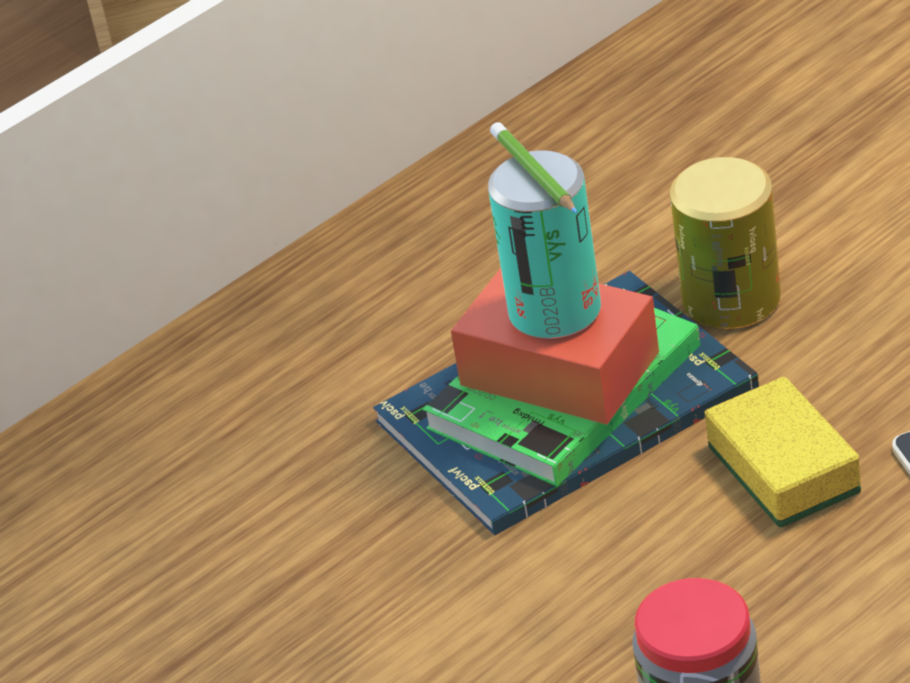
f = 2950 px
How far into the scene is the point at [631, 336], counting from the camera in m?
about 2.08 meters
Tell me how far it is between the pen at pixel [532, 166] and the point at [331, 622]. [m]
about 0.34 meters
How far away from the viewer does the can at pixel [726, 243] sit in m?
about 2.13 meters
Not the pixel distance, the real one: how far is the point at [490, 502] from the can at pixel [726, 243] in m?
about 0.26 meters
